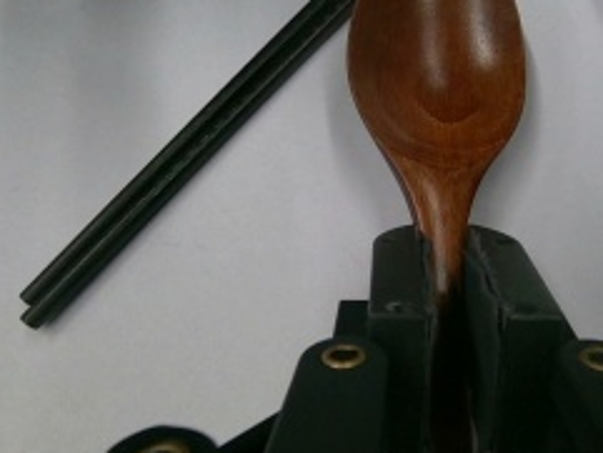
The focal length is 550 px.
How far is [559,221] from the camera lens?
11.5cm

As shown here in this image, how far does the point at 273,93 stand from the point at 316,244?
0.044m

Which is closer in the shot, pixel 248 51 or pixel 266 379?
pixel 266 379

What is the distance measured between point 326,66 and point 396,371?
0.097 metres

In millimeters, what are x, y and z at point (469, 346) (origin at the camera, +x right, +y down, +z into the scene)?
(25, 18, 79)

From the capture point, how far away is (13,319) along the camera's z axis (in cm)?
12.8

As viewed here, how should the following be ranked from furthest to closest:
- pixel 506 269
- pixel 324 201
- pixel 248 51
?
1. pixel 248 51
2. pixel 324 201
3. pixel 506 269

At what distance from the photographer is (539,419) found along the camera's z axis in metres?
0.064

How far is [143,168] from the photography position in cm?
13.7

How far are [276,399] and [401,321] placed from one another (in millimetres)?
51

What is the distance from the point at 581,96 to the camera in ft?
0.418

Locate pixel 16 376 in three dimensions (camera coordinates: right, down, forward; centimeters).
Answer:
(-5.8, 3.1, 12.2)

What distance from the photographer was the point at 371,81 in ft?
0.349

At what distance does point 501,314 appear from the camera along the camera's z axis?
0.216 feet

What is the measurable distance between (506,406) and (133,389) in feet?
0.260

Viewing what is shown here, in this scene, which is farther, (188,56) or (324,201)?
(188,56)

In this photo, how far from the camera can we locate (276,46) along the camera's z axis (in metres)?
0.146

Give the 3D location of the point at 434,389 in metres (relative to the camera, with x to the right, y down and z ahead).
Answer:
(0.020, 0.024, 0.079)

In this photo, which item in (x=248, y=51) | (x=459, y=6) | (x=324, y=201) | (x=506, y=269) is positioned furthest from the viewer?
(x=248, y=51)

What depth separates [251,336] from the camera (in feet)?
0.384

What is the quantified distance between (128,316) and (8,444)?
0.032m

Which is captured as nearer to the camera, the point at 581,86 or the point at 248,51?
the point at 581,86

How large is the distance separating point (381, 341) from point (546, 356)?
0.068 ft
